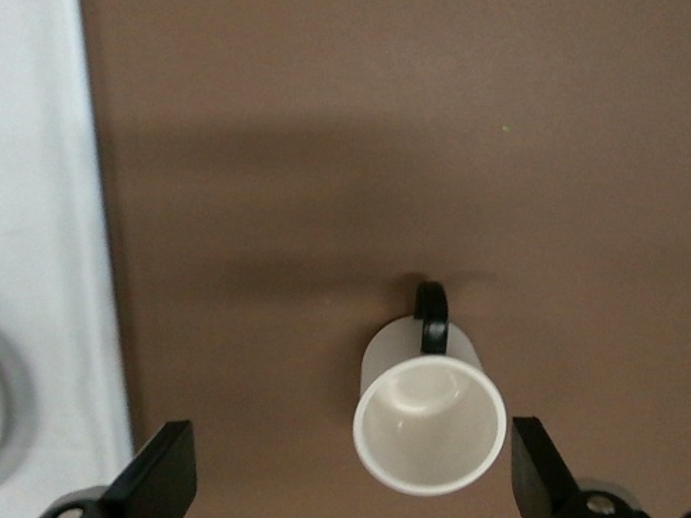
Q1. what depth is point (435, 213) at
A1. The depth is 38.3 cm.

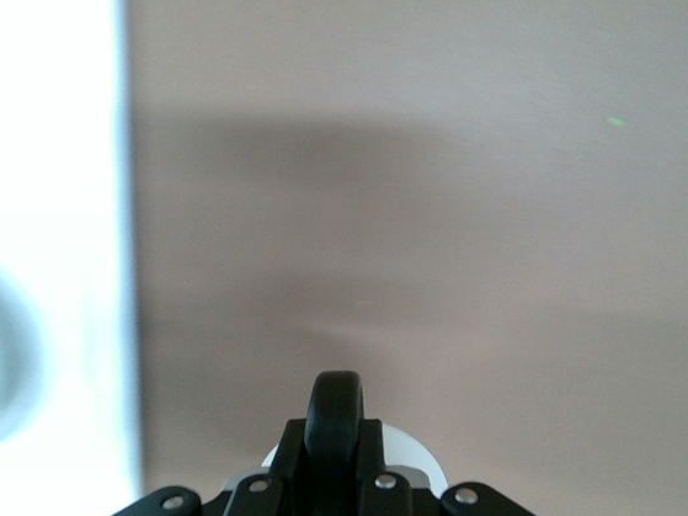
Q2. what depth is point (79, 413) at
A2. The depth is 35.2 cm.

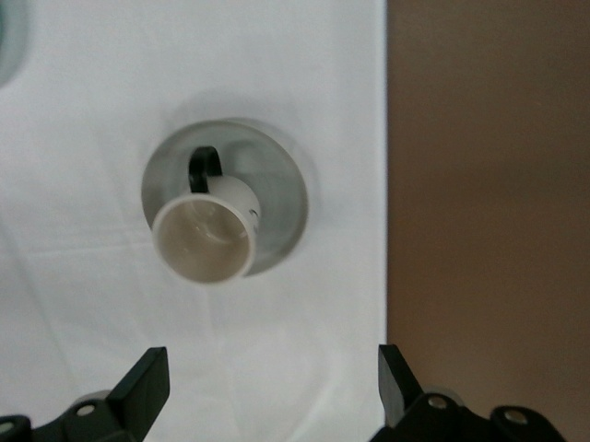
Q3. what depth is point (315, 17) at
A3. The depth is 33.2 cm.

